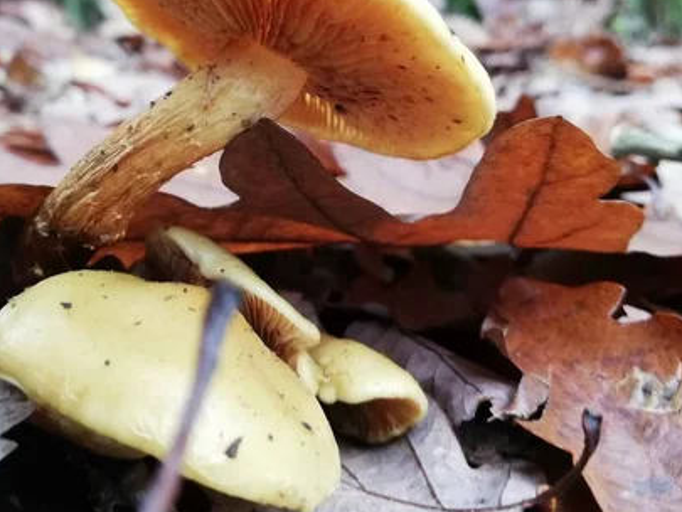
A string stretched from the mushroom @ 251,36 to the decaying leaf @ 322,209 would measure 2.7 cm.
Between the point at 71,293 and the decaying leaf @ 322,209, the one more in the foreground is the point at 71,293.
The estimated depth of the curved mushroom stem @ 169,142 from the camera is 17.5 cm.
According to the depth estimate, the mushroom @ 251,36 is 18.1 cm from the camera.
